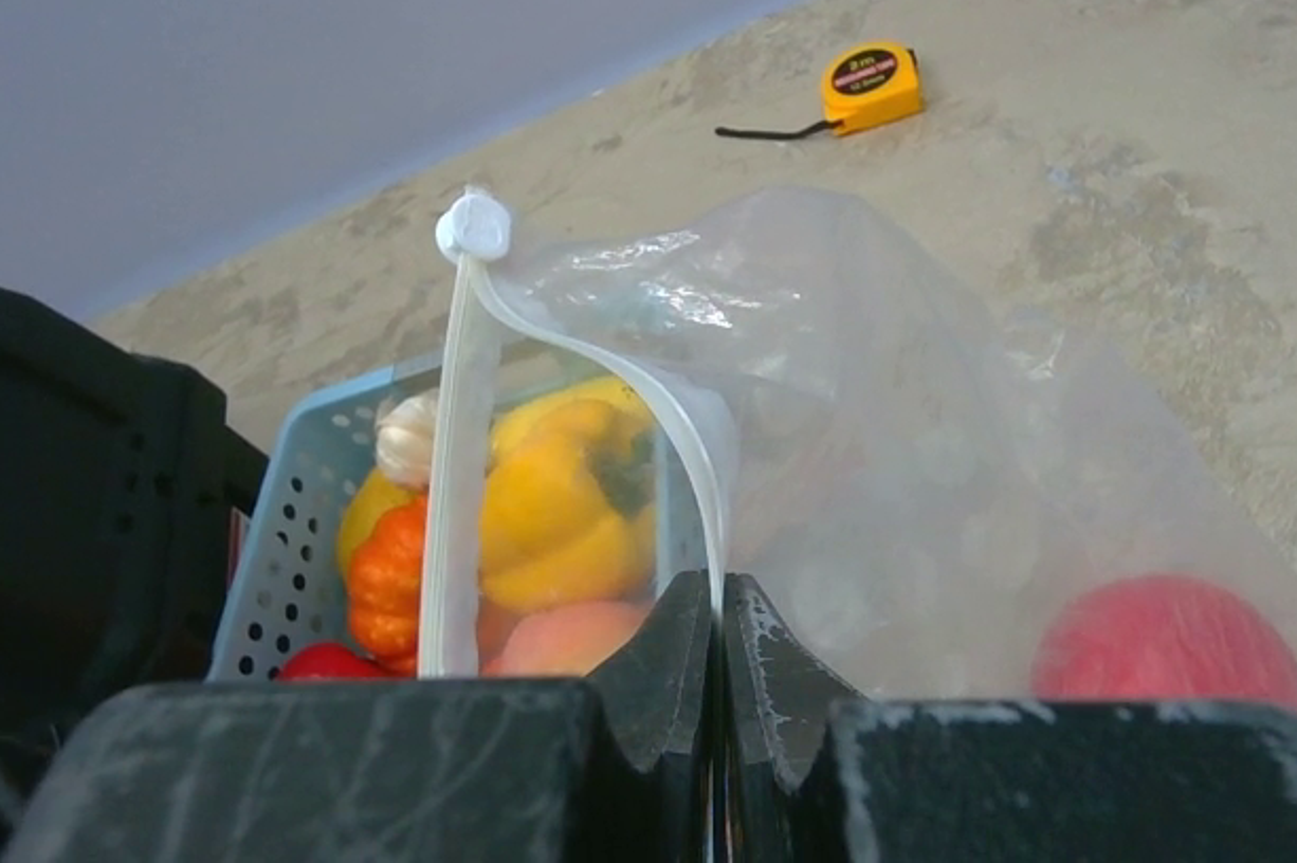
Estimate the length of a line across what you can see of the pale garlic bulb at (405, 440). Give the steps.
Actual span: about 3.8 cm
Opposite edges: (402, 484), (408, 398)
Apparent span = sqrt((408 - 402)^2 + (484 - 398)^2) = 86 px
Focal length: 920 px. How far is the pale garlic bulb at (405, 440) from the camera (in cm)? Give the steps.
Depth = focal length * actual span / apparent span = 920 * 3.8 / 86 = 40.7 cm
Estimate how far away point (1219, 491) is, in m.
0.342
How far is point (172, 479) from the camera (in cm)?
41.4
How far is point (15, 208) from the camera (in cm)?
72.6
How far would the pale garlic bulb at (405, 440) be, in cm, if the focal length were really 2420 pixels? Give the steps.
Depth = focal length * actual span / apparent span = 2420 * 3.8 / 86 = 106.9 cm
